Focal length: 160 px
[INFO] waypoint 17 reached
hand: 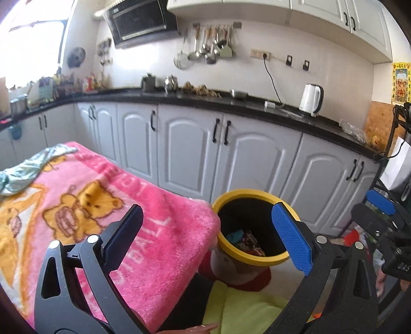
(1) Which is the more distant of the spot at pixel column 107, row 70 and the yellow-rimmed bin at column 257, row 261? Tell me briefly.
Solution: That's the spot at pixel column 107, row 70.
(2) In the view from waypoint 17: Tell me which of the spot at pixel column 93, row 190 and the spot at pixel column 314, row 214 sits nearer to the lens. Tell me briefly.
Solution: The spot at pixel column 93, row 190 is in front.
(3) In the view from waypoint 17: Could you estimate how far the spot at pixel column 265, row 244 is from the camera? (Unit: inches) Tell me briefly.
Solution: Estimated at 20in.
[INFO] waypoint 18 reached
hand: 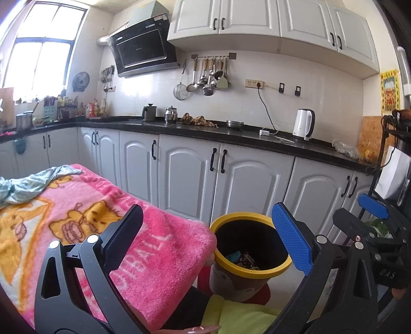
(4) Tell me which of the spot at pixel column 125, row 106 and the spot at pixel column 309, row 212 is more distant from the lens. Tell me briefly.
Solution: It's the spot at pixel column 125, row 106.
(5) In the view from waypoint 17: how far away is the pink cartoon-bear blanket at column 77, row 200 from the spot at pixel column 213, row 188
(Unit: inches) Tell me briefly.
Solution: Somewhere around 30in.
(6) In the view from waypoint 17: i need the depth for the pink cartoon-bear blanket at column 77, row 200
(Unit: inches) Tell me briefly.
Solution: It's roughly 11in from the lens.
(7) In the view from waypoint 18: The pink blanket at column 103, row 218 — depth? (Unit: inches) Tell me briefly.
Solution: Roughly 13in.
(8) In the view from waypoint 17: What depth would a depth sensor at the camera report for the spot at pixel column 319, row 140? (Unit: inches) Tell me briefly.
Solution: Approximately 24in.
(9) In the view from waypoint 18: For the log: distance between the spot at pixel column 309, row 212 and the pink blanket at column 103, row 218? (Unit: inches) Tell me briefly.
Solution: About 37in apart.
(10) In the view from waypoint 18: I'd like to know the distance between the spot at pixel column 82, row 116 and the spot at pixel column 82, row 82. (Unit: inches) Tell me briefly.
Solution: About 22in, straight-line.
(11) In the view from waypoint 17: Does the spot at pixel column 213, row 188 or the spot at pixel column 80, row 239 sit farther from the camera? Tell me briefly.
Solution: The more distant is the spot at pixel column 213, row 188.
